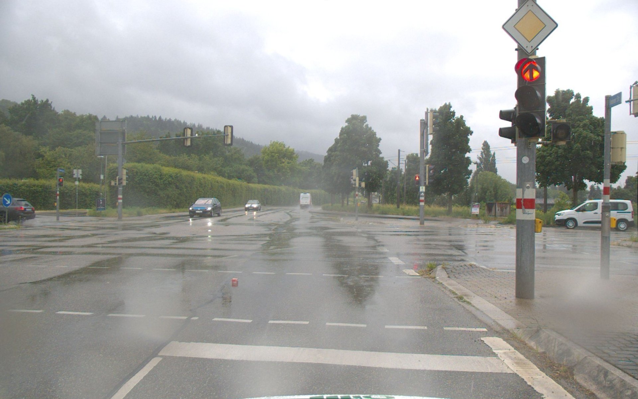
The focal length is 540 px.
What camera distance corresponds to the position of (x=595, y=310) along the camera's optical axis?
719 cm

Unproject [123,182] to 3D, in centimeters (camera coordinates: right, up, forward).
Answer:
(-1451, 94, 3875)

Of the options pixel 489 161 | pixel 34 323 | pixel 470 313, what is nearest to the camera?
pixel 34 323

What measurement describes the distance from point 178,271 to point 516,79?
7016 mm

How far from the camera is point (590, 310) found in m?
7.20

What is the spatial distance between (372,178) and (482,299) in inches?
1780

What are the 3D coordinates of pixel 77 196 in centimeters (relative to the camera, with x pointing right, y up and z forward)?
(-2353, 4, 5121)

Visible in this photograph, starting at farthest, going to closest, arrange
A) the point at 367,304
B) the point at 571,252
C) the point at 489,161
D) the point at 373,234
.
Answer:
1. the point at 373,234
2. the point at 571,252
3. the point at 489,161
4. the point at 367,304

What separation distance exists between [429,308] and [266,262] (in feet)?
19.3

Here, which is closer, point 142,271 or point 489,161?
point 489,161

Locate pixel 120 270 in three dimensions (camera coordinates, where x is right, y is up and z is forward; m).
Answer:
(-4.07, -1.41, 10.73)

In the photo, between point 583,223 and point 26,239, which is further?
point 583,223

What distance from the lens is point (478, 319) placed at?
661 centimetres

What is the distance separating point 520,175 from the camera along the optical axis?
8113 millimetres

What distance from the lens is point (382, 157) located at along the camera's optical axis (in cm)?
5596

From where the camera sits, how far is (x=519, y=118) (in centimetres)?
782

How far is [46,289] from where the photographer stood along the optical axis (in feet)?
28.5

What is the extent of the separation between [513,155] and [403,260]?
203 inches

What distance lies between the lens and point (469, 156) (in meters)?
46.5

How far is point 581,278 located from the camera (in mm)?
10126

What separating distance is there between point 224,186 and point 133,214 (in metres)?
34.6

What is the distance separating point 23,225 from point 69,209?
26.0 meters

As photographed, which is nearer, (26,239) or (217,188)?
(26,239)
